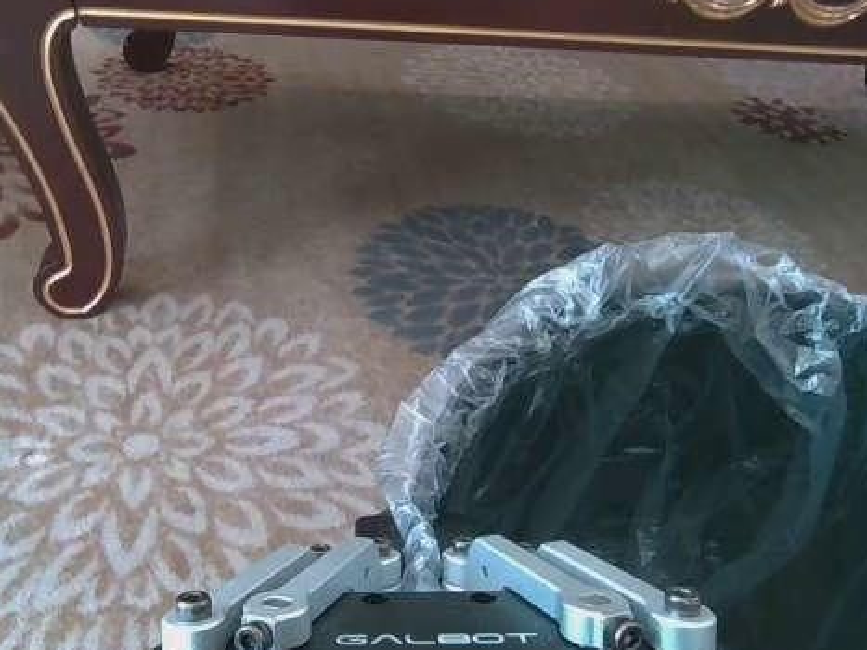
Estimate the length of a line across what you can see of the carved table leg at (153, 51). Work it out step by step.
Actual size ≈ 8.3 cm
Edge pixels: (123, 51), (171, 51)
Size in the image = 171 - 123 = 48 px
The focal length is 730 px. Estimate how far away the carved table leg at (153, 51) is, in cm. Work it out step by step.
Distance from the camera = focal length × actual size / size in the image = 730 × 8.3 / 48 = 126.2 cm
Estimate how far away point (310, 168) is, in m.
1.080
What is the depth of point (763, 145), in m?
1.299
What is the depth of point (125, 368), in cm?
73.2
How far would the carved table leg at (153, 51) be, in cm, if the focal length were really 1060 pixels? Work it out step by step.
Distance from the camera = focal length × actual size / size in the image = 1060 × 8.3 / 48 = 183.3 cm
